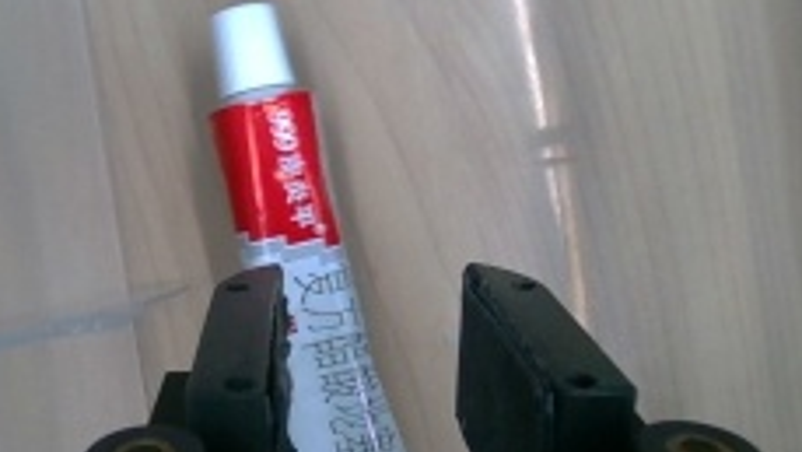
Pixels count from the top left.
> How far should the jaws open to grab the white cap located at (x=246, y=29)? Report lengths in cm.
1.2 centimeters.
